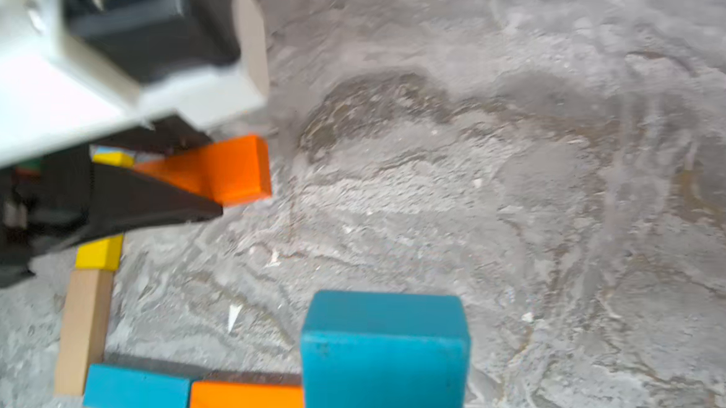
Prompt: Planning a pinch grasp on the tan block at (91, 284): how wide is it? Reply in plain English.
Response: The tan block at (91, 284) is approximately 0.036 m in width.

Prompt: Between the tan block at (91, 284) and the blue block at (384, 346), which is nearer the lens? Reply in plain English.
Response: Out of the blue block at (384, 346) and the tan block at (91, 284), closest to the camera is the blue block.

